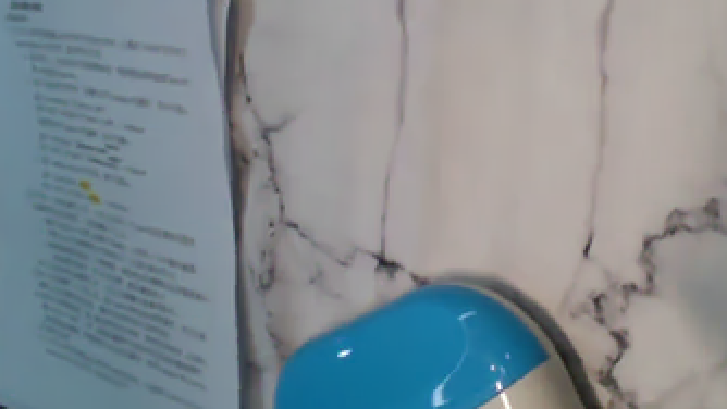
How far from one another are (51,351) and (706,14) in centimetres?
40.7

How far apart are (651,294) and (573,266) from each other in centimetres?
3.0

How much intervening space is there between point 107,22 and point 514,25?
217 mm

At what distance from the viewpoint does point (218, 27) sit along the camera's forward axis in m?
0.432

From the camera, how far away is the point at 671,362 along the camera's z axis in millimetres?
330

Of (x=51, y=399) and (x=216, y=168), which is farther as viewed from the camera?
(x=51, y=399)

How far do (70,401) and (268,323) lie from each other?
166 millimetres

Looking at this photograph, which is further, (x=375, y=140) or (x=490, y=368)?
(x=375, y=140)

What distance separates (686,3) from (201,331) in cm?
27.9

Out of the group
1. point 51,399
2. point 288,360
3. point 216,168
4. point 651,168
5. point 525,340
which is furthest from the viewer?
point 51,399

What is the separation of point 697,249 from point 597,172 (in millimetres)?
43

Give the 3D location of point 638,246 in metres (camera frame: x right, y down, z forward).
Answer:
(0.094, 0.015, 0.329)

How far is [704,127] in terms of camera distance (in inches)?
12.07

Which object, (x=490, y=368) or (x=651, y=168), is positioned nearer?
(x=651, y=168)

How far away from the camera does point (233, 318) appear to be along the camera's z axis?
18.20 inches

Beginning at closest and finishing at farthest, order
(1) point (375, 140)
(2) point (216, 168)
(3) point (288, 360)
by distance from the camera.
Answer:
(1) point (375, 140), (3) point (288, 360), (2) point (216, 168)

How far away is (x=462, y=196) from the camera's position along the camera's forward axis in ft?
1.218

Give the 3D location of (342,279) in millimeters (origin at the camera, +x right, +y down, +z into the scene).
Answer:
(-9, 32, 419)

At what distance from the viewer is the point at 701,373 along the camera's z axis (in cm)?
32.4

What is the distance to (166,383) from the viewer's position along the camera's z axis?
0.501 m

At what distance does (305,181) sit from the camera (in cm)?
42.0

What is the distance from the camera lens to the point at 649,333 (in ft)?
1.094

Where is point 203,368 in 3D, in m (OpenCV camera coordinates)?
(-0.075, 0.078, 0.482)
